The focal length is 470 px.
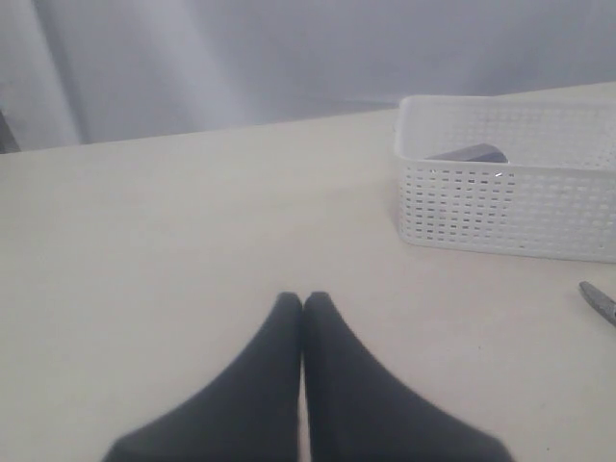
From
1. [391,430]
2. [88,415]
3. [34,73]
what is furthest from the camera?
[34,73]

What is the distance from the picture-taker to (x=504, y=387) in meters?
0.30

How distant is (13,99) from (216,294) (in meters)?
0.47

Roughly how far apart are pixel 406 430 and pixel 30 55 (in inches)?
28.49

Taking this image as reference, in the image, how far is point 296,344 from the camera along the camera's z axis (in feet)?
0.30

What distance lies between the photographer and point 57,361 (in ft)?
1.11

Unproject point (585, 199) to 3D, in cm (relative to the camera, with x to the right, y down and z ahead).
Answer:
(20.9, -0.8, 35.8)

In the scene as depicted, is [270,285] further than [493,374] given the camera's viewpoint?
Yes

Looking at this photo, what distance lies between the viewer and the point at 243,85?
29.18 inches

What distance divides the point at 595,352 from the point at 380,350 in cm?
14.3

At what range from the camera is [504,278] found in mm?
388

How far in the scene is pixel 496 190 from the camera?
0.36 metres

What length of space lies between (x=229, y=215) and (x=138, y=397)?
0.21m

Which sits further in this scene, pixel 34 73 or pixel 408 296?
pixel 34 73

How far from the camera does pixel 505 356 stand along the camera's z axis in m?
0.32

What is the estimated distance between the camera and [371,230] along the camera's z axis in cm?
44.9

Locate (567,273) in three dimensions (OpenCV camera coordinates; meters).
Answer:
(0.212, 0.052, 0.388)

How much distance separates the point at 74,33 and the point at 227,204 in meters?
0.34

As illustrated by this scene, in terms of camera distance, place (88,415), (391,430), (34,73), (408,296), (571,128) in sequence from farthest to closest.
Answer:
(34,73)
(571,128)
(408,296)
(88,415)
(391,430)

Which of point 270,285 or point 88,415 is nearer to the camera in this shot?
point 88,415

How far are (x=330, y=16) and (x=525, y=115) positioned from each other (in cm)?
37.4

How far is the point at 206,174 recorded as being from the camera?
0.56 metres

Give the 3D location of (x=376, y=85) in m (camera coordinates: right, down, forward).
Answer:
(0.120, -0.211, 0.805)
